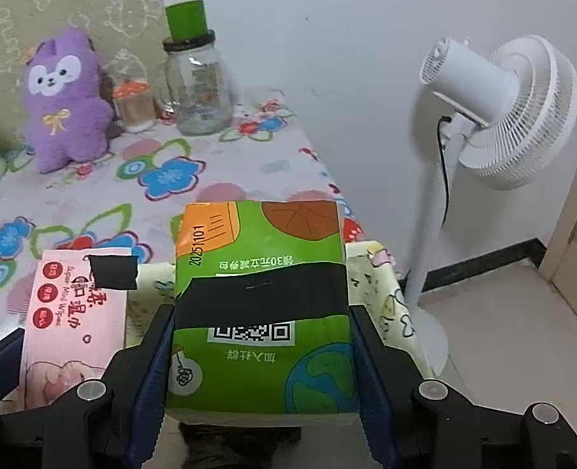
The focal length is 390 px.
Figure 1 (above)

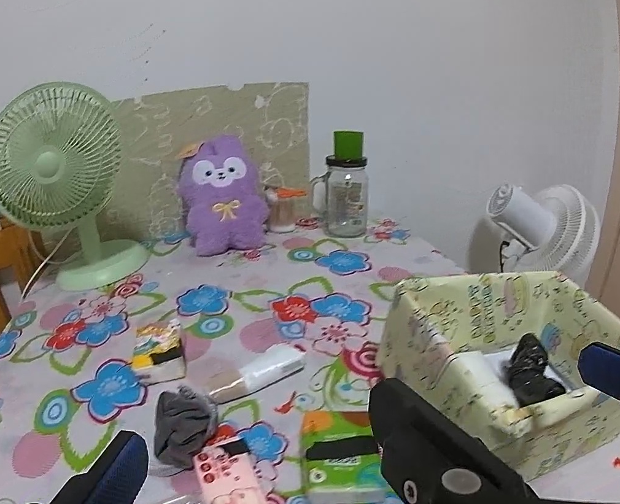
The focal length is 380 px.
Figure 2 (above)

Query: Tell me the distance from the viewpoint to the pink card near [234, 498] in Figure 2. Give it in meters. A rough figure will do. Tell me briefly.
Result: 0.21 m.
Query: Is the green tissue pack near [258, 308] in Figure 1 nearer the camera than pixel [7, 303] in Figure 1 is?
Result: Yes.
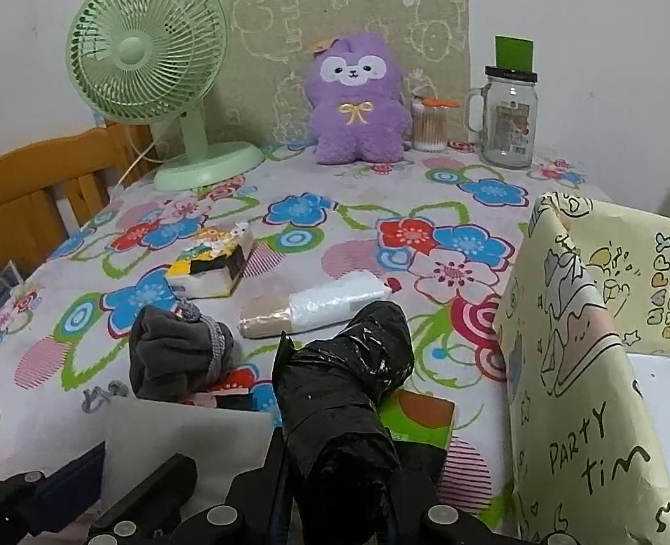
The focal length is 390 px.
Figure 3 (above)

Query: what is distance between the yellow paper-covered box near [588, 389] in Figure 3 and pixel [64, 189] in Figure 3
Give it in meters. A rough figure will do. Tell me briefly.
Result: Roughly 0.93 m in a straight line.
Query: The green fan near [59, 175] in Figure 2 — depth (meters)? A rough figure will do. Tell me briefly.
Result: Approximately 0.41 m.
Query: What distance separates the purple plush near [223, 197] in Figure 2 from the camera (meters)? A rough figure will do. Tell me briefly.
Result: 0.60 m.
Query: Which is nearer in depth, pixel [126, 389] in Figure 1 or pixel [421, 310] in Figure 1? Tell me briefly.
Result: The closer one is pixel [126, 389] in Figure 1.
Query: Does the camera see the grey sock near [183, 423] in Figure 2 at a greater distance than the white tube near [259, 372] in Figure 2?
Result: No.
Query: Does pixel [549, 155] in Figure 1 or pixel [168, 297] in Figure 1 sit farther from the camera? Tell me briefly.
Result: Pixel [549, 155] in Figure 1, by depth.
